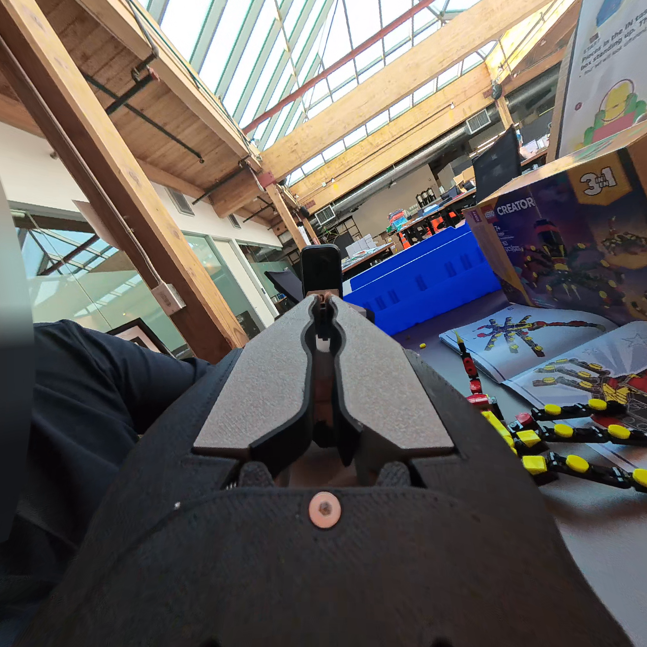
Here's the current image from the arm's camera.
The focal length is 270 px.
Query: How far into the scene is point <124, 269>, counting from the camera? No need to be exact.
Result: 278 cm
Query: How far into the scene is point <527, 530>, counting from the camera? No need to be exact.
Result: 5 cm
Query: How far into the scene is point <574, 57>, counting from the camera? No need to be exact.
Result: 29 cm
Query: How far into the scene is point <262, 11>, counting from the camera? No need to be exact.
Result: 384 cm
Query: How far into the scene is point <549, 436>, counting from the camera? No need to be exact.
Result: 15 cm
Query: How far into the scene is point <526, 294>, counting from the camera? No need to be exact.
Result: 31 cm
